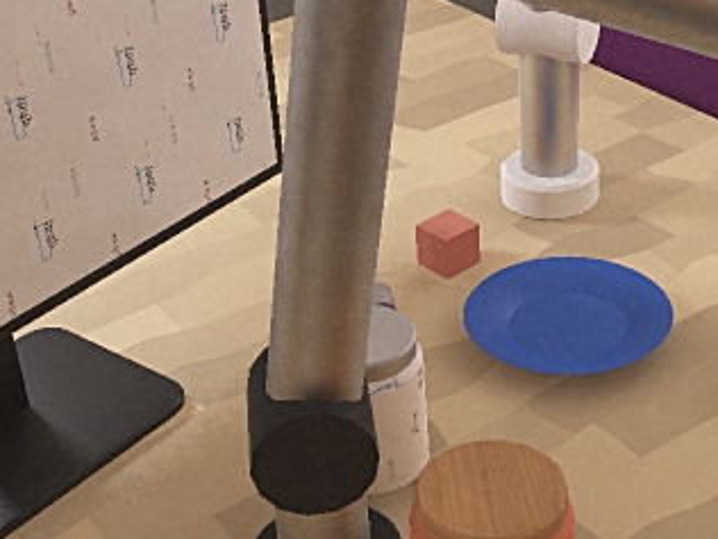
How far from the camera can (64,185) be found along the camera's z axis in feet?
3.310

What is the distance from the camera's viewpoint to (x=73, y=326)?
116.3cm

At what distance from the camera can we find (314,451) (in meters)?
0.782

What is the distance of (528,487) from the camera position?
722mm

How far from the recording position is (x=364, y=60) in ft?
2.219

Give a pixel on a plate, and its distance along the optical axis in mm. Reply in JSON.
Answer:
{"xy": [569, 314], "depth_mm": 1114}

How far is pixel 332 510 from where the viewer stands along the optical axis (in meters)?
0.805

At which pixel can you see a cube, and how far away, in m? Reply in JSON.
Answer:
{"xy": [448, 244], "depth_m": 1.163}
